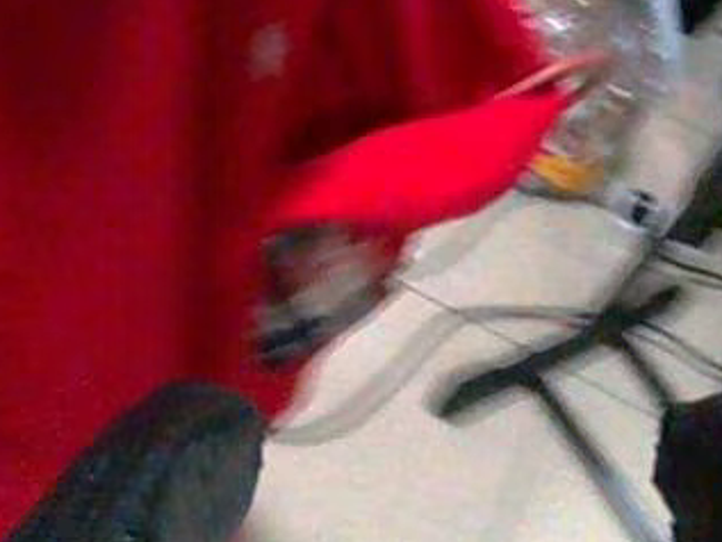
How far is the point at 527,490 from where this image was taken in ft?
3.156

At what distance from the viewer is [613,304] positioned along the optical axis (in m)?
1.090

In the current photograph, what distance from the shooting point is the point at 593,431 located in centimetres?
101.7

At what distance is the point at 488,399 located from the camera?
101.4 centimetres

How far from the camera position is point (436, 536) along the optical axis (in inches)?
36.04

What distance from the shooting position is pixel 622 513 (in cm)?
96.5

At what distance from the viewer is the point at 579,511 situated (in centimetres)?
96.0

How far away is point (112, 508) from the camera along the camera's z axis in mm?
71

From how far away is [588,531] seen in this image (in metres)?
0.949
